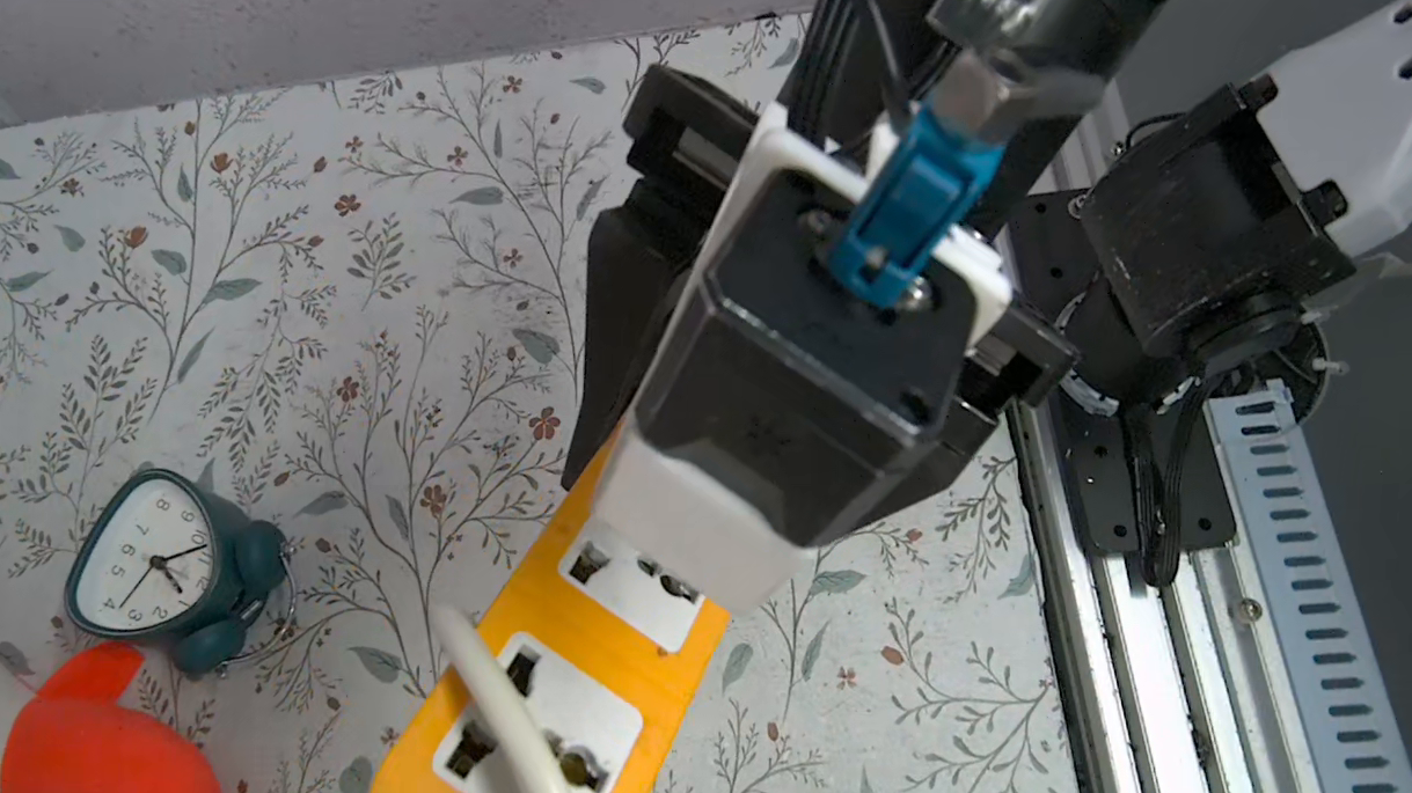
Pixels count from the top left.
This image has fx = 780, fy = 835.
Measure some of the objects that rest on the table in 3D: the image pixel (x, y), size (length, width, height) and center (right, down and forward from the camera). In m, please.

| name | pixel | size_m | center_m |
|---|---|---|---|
| teal alarm clock | [168, 560] | [0.098, 0.083, 0.053] | [-0.273, 0.094, 0.392] |

